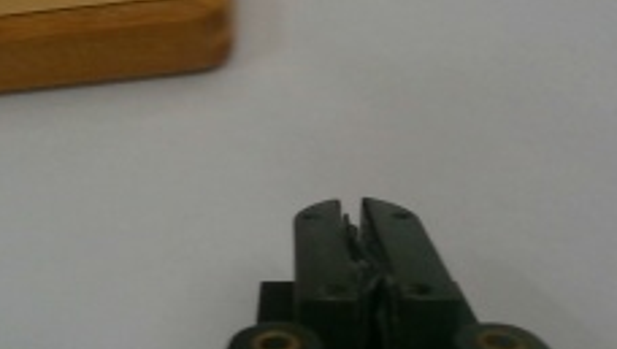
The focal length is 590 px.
Along the optical axis, what's the offset from the spot at pixel 426,334 to the spot at pixel 488,90 in millimetres? 96 millimeters
At what distance from the camera does the spot at pixel 247,204 appear in millimetres? 152 millimeters
How far off is the spot at pixel 277,339 from whoever took this picture in millimetres? 69 millimeters
